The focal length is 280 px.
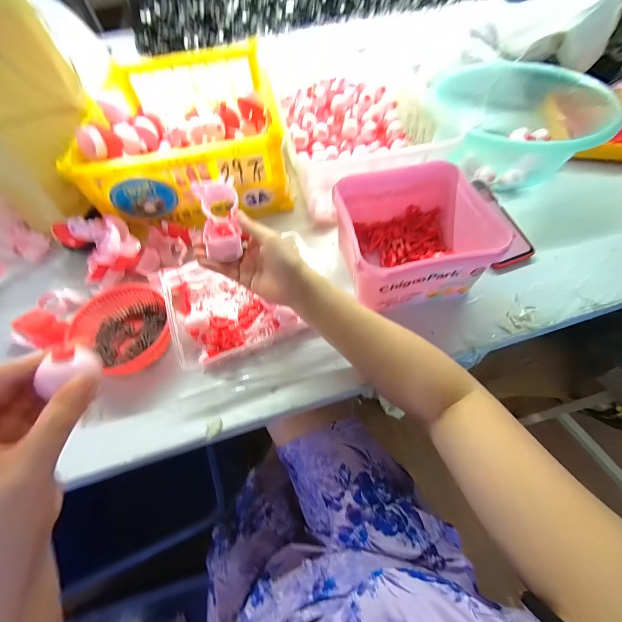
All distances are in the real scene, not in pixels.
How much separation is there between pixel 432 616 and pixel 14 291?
2.481ft

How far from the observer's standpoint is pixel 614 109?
1.468 feet

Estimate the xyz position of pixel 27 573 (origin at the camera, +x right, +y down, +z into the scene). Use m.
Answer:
(-0.172, 0.159, 0.170)

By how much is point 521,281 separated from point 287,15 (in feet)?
4.325

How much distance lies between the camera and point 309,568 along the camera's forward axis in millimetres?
380

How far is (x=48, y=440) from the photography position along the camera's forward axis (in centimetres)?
16.4

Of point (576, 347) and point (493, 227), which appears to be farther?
point (576, 347)

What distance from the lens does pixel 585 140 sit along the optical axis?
1.536ft

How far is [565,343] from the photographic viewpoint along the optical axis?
722 mm

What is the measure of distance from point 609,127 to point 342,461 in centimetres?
66.9

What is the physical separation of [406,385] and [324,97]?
2.045 ft

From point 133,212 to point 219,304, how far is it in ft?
0.801

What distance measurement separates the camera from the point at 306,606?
31.9 cm

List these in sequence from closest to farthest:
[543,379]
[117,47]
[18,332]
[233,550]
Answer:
[18,332]
[233,550]
[543,379]
[117,47]

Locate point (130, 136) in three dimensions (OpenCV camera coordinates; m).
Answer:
(-0.329, -0.318, 0.512)

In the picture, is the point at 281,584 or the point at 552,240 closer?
the point at 281,584

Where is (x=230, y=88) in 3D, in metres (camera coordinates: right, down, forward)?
(-0.207, -0.569, 0.718)

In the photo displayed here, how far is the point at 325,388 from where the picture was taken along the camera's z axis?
1.238ft

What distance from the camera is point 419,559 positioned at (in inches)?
14.04

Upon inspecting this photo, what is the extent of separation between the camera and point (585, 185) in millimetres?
502

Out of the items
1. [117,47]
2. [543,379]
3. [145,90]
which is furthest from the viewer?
[117,47]

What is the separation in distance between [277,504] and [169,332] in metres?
0.374
